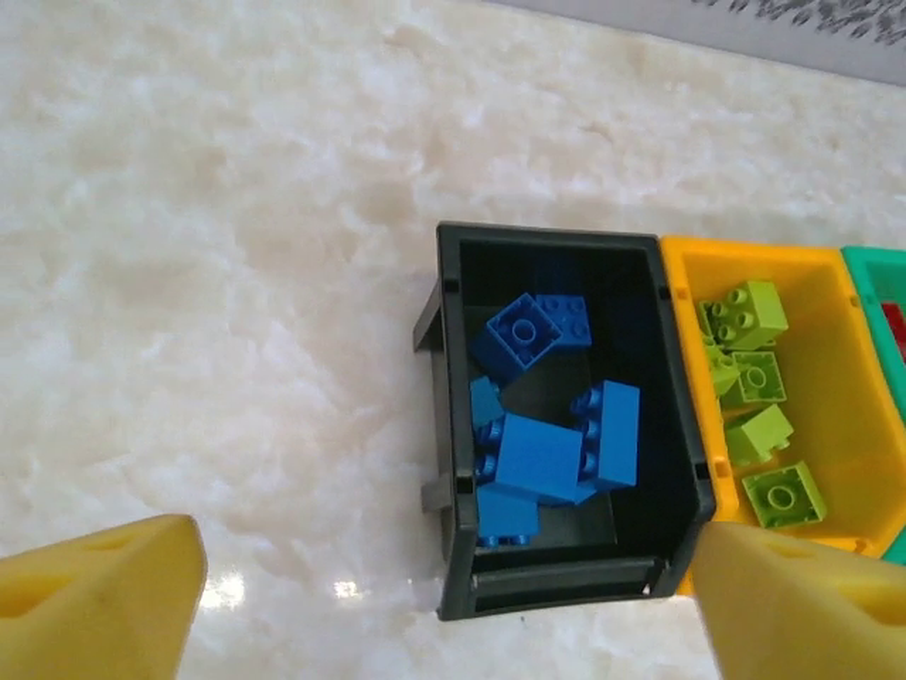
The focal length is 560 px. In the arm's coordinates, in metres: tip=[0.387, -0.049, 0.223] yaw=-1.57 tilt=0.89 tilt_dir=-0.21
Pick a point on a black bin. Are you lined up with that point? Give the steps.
Black bin: at (450, 427)
Going straight down, the gripper lands at: (343, 573)
Offset right in the picture ≈ 0.034 m
Offset up in the picture ≈ 0.056 m
Picture right, in the arm's axes = (cos(yaw), sin(yaw)) = (cos(-1.57), sin(-1.57)) = (0.001, -1.000)
Picture up, in the arm's axes = (-sin(yaw), cos(yaw)) = (1.000, 0.001)
Move = offset right × picture right + offset up × picture up = 0.034 × (0.001, -1.000) + 0.056 × (1.000, 0.001) = (0.056, -0.034) m
New position = tip + move = (0.387, -0.049) + (0.056, -0.034) = (0.443, -0.083) m
Distance to move = √(0.056² + (-0.034)²) = 0.066 m
Lined up (within 0.02 m)? 0.066 ≥ 0.02, so no
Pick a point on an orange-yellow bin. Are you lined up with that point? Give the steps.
Orange-yellow bin: at (821, 271)
Going straight down, the gripper lands at: (343, 573)
Offset right in the picture ≈ 0.254 m
Offset up in the picture ≈ 0.162 m
Picture right, in the arm's axes = (cos(yaw), sin(yaw)) = (cos(-1.57), sin(-1.57)) = (0.001, -1.000)
Picture up, in the arm's axes = (-sin(yaw), cos(yaw)) = (1.000, 0.001)
Move = offset right × picture right + offset up × picture up = 0.254 × (0.001, -1.000) + 0.162 × (1.000, 0.001) = (0.162, -0.254) m
New position = tip + move = (0.387, -0.049) + (0.162, -0.254) = (0.549, -0.303) m
Distance to move = √(0.162² + (-0.254)²) = 0.301 m
Lined up (within 0.02 m)? 0.301 ≥ 0.02, so no
